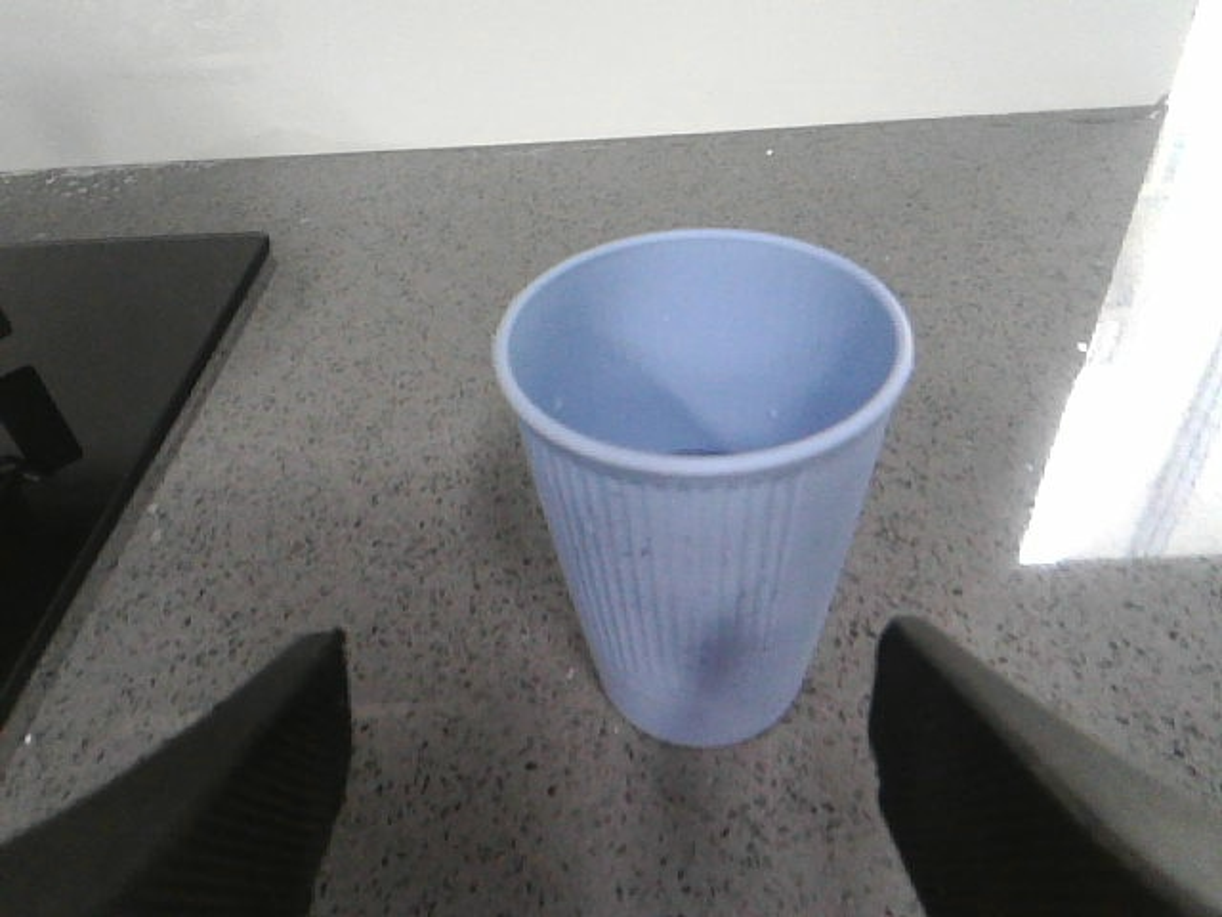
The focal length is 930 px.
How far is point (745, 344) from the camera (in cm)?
22.5
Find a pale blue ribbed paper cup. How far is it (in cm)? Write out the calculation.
Position in the image: (701, 381)
Edge pixels: (596, 663), (745, 232)
Apparent size = sqrt((745 - 596)^2 + (663 - 232)^2) = 456 px
True size ≈ 10.7 cm
Distance from the camera = focal length * true size / apparent size = 930 * 10.7 / 456 = 21.8 cm
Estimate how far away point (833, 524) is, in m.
0.180
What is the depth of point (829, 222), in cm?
42.2
